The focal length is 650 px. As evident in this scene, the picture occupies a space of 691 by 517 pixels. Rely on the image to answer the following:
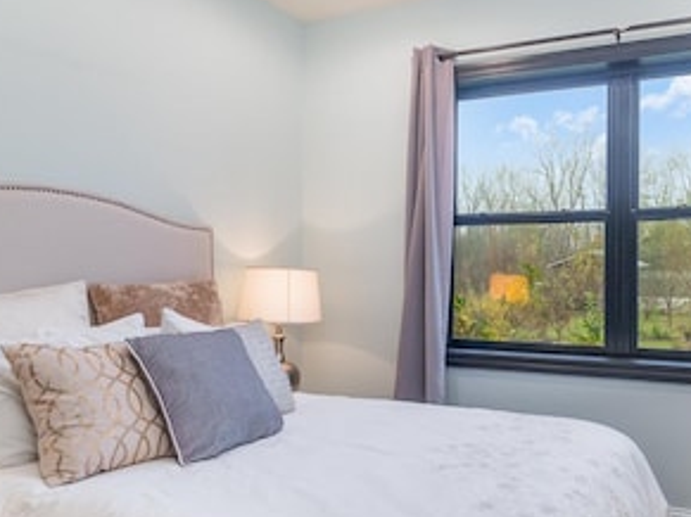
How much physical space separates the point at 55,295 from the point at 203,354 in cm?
69

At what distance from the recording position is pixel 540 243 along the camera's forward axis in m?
3.34

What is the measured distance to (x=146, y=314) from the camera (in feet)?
8.89

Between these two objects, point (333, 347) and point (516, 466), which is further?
point (333, 347)

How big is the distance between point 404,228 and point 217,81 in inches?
48.3

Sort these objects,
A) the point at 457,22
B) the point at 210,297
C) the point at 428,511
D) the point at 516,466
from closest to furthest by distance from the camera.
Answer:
the point at 428,511 → the point at 516,466 → the point at 210,297 → the point at 457,22

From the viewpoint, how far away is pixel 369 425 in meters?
2.24

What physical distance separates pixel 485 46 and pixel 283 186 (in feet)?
4.58

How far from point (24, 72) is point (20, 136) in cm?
24

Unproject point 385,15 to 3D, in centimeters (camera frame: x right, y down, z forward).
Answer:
(26, -139, 375)

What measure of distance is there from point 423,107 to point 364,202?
68 cm

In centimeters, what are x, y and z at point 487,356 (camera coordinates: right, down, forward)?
(77, 53, 335)

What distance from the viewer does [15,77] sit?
8.81 feet

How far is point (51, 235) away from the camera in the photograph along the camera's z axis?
2659 mm

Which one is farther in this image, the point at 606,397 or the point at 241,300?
the point at 241,300

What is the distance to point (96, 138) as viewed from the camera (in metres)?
2.94

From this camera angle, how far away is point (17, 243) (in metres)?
2.56

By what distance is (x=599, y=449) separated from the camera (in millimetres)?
1890

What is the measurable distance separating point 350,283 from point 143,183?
1275mm

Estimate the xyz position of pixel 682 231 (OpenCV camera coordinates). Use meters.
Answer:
(1.64, -0.13, 2.91)

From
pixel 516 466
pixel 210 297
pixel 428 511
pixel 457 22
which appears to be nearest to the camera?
pixel 428 511

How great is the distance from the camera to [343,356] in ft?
12.7

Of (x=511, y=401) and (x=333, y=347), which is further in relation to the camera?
(x=333, y=347)
